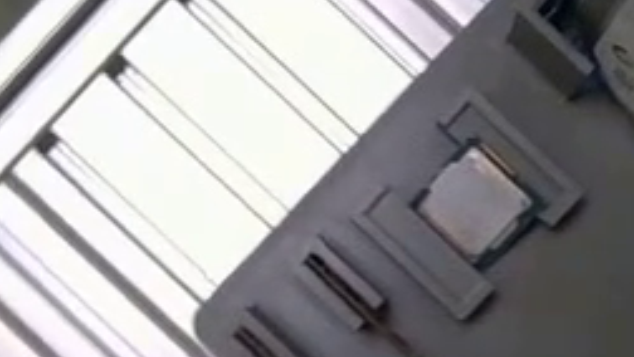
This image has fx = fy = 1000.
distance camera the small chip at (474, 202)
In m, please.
~0.361 m
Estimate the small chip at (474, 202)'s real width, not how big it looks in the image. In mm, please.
~36 mm
